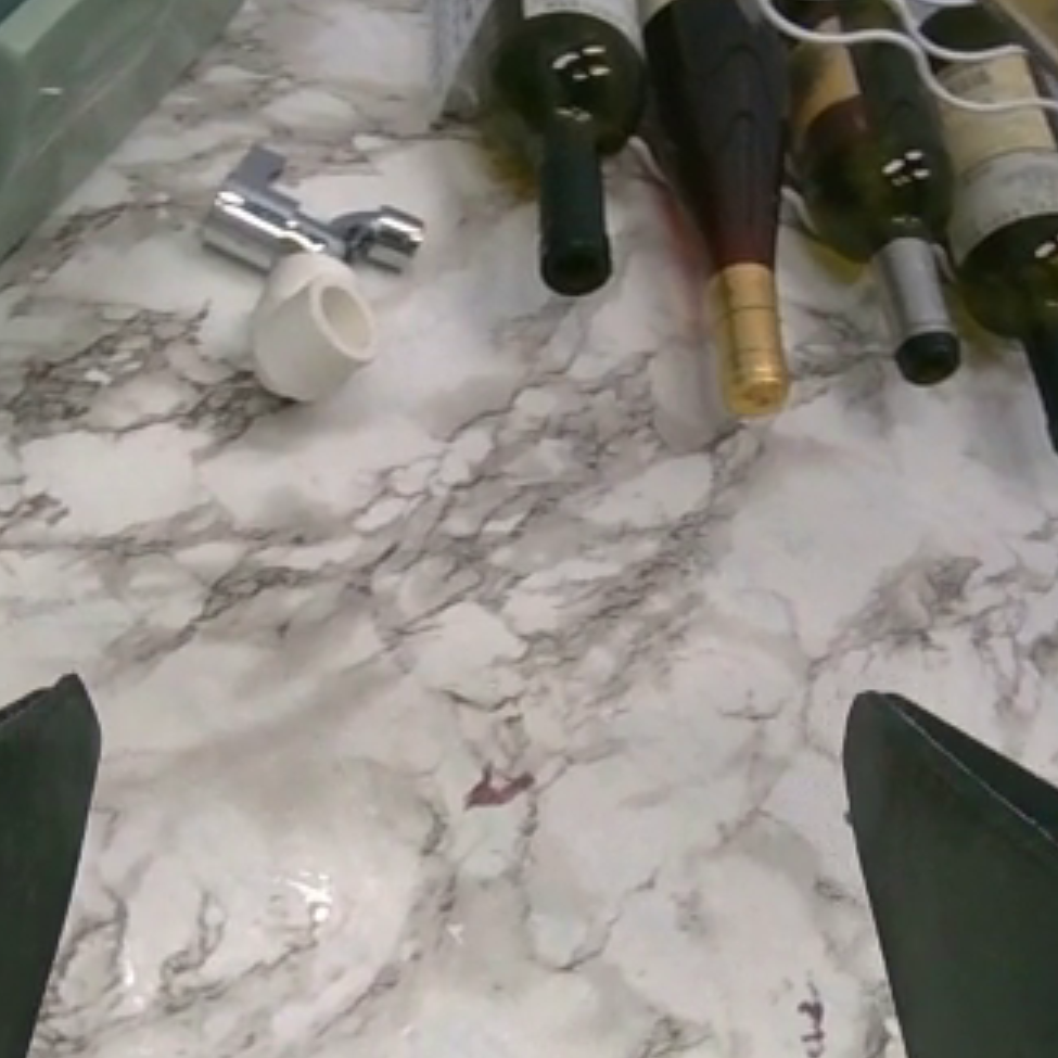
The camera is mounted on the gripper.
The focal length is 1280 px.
### Seen from the camera, in which direction would pushing the white cap at (314, 330) sideways first bring it nearer to the wine bottle at (714, 47): left or right?
Options: left | right
right

### If this photo were rotated a quarter turn clockwise, would the white cap at (314, 330) end up above or below the wine bottle at (714, 47)?
Options: above | below
above

